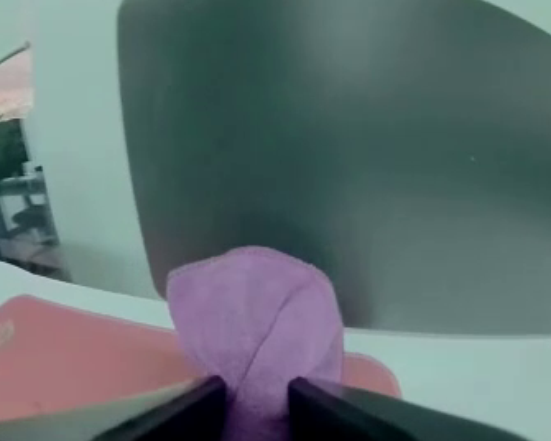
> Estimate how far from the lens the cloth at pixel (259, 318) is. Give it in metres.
0.105 metres.
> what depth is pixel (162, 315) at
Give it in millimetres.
205 millimetres.
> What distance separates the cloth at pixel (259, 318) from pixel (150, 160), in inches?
4.8 inches.
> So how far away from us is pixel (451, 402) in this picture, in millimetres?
129 millimetres.
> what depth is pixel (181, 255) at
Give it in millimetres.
174 millimetres.
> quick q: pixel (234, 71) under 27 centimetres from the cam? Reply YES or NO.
YES.
